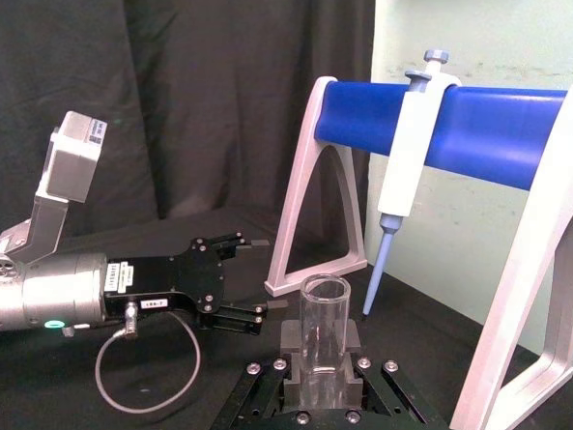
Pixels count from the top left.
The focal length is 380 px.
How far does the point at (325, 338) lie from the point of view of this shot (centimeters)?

14.0 cm or so.

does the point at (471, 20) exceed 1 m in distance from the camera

no

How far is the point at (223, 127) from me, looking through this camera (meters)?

Approximately 0.774 m.

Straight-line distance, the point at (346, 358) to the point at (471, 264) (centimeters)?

That's roughly 73.5 cm.

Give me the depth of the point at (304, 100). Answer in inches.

The camera is 32.0 in from the point at (304, 100).

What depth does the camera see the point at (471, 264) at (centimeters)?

The camera is 78.2 cm from the point at (471, 264).

